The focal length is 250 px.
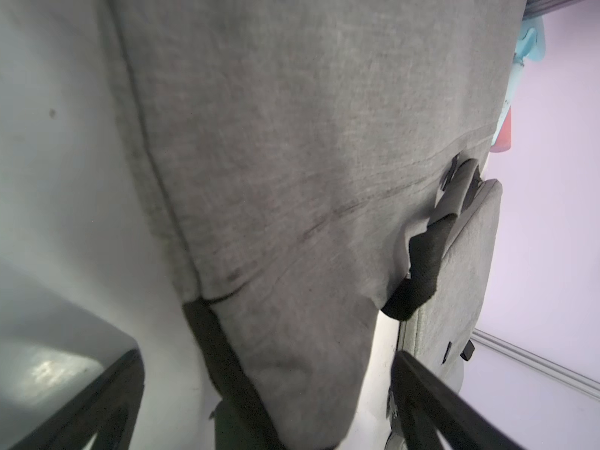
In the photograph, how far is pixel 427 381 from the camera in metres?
0.083

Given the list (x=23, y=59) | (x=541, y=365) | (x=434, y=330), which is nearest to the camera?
(x=23, y=59)

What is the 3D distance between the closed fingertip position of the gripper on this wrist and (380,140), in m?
0.101

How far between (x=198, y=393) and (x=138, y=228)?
8.2cm

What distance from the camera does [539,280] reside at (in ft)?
2.212

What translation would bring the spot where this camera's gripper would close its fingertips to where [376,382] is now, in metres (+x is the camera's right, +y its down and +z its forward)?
(0.095, 0.118, 0.203)

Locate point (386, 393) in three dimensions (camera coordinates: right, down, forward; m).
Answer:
(0.108, 0.202, 0.339)

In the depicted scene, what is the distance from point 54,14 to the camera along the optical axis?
5.5 cm

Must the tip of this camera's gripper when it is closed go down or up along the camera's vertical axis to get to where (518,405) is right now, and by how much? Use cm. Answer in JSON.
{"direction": "down", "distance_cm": 41.9}

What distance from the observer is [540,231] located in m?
0.613

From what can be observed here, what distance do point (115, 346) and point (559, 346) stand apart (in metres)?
1.026

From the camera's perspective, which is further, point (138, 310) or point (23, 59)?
point (138, 310)

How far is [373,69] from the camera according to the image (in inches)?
4.06

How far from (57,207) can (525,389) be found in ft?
3.604

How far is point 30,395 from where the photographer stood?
68 mm

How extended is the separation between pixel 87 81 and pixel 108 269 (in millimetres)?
52

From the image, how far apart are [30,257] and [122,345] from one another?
4.1 centimetres

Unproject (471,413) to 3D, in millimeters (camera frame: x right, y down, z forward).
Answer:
(45, 47, 73)

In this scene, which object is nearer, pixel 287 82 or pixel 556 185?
pixel 287 82

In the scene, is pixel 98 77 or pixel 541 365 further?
pixel 541 365

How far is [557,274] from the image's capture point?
64.2cm

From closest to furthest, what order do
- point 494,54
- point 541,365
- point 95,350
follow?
1. point 95,350
2. point 494,54
3. point 541,365

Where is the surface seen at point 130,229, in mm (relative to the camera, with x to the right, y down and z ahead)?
(-57, 1, 78)

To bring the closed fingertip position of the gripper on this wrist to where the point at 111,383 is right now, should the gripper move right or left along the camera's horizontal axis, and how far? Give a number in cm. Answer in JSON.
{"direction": "left", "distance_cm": 4.4}

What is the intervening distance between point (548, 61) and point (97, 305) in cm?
66.2

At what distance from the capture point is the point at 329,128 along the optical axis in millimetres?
94

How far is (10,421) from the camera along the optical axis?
0.066 meters
